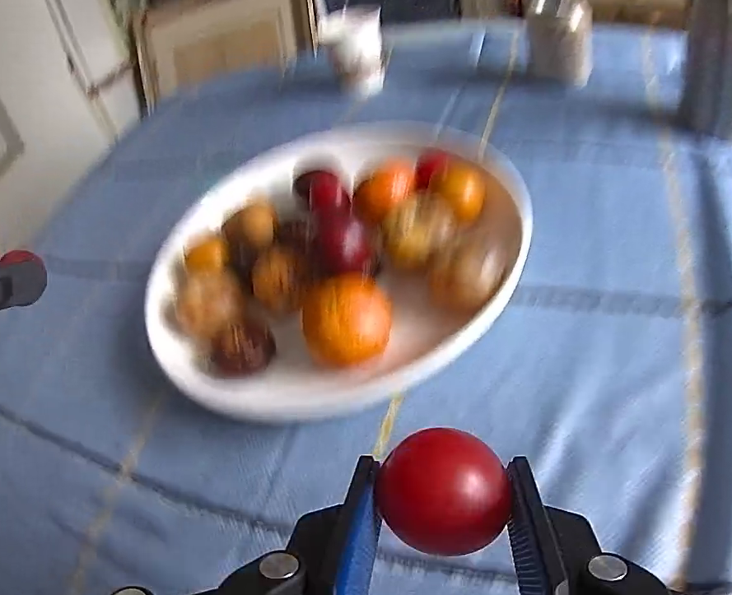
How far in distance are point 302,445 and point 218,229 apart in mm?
198

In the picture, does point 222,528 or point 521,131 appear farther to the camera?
point 521,131

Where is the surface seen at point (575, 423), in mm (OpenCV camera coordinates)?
(101, 61, 226)

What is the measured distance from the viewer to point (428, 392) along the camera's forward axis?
0.262 metres

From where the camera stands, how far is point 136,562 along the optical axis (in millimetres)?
235

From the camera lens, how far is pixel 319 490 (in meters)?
0.240

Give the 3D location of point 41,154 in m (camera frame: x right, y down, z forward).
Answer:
(-0.979, -0.440, 1.246)

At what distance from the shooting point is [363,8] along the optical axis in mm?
1293

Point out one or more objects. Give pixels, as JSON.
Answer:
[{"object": "plate", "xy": [245, 392]}]

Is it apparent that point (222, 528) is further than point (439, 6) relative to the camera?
No

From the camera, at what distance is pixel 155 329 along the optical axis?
0.302 m

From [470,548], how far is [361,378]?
0.165m

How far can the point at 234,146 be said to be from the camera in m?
0.536

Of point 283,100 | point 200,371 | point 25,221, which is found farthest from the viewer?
point 25,221

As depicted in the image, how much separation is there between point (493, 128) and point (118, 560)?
0.436 metres

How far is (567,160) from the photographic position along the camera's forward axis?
0.371 metres

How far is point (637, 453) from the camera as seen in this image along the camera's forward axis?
20.5 centimetres

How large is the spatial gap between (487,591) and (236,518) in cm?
13.2
